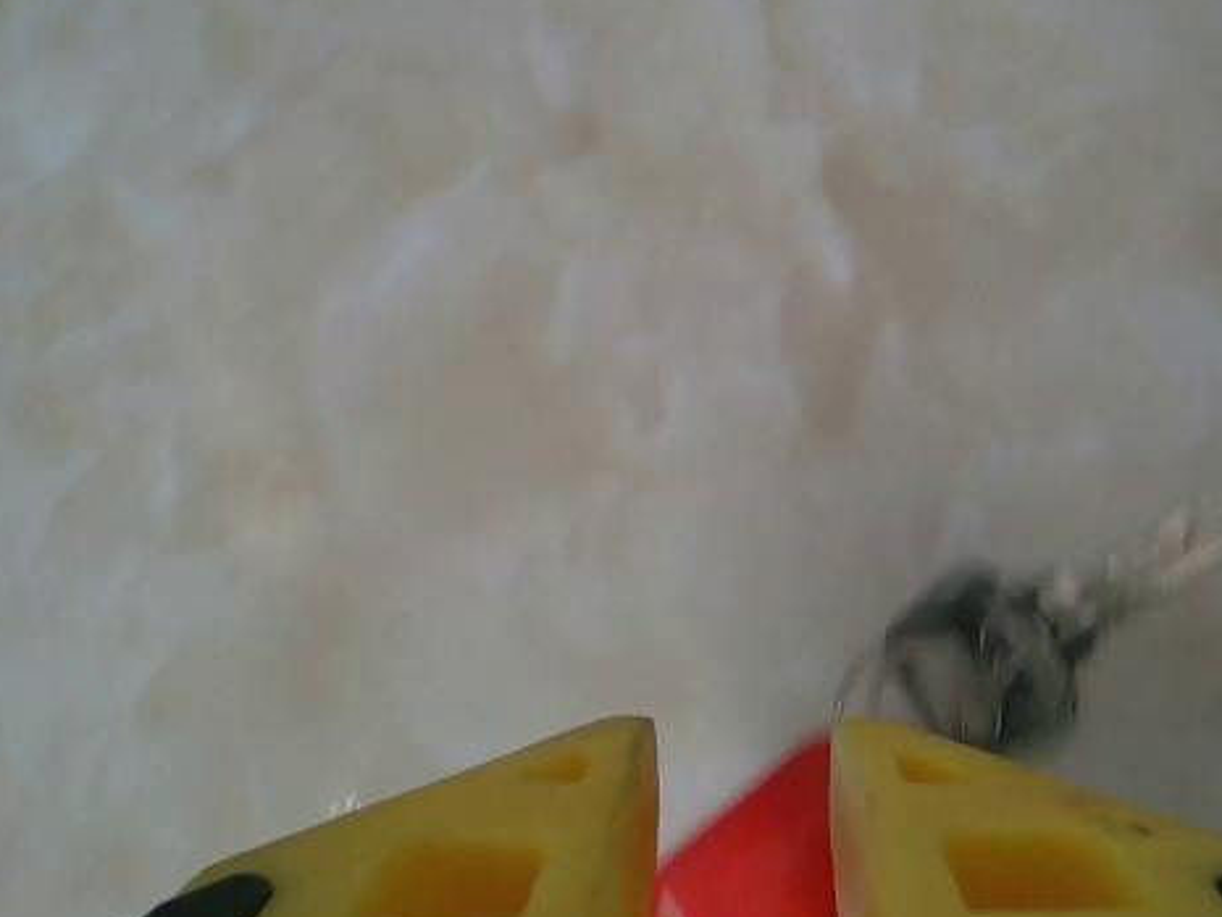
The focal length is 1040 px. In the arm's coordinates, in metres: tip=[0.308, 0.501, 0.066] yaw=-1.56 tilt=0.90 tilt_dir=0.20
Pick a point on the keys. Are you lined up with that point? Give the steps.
Keys: pixel (752, 878)
Spot straight below the gripper: (828, 790)
Offset right in the picture ≈ -0.011 m
Offset up in the picture ≈ -0.011 m
Picture right, in the arm's axes = (cos(yaw), sin(yaw)) = (cos(-1.56), sin(-1.56)) = (0.011, -1.000)
Picture up, in the arm's axes = (-sin(yaw), cos(yaw)) = (1.000, 0.011)
Move = offset right × picture right + offset up × picture up = -0.011 × (0.011, -1.000) + (-0.011) × (1.000, 0.011) = (-0.011, 0.011) m
Target = tip + move = (0.308, 0.501) + (-0.011, 0.011) = (0.297, 0.512) m
Length of the move = √((-0.011)² + 0.011²) = 0.016 m
Lined up (within 0.02 m)? 0.016 < 0.02, so yes
